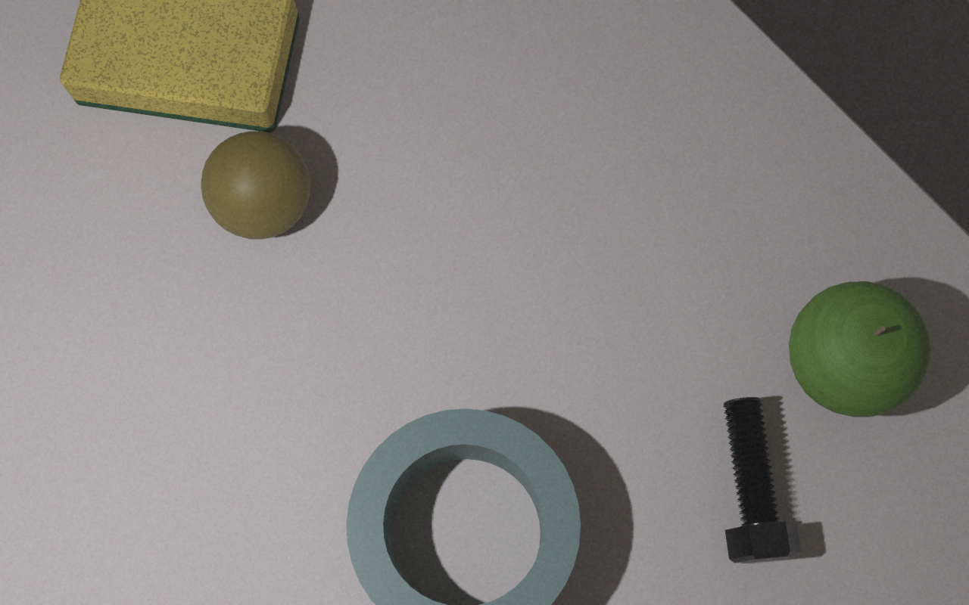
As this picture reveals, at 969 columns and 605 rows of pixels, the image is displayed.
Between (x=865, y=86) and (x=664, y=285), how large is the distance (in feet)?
2.337

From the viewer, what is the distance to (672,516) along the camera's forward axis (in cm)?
65.4

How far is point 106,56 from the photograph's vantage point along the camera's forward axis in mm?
692

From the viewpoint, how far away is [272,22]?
697 mm

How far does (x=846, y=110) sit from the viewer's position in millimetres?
1365

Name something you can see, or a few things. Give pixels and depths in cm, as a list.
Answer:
- ball (255,185): 64.5 cm

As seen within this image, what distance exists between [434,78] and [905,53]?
25.74 inches

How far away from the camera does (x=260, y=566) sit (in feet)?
2.128

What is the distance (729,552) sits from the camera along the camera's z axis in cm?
63.2

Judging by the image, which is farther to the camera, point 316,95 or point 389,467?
point 316,95

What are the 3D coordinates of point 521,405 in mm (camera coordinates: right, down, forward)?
(20, 54, 670)

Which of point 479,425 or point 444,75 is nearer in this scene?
point 479,425

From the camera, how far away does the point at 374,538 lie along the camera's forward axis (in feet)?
1.983

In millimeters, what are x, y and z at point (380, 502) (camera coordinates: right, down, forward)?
(-49, 95, 609)

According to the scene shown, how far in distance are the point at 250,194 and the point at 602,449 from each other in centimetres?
22.3

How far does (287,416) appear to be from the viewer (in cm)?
66.9

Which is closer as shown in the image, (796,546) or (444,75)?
(796,546)

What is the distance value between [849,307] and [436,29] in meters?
0.279
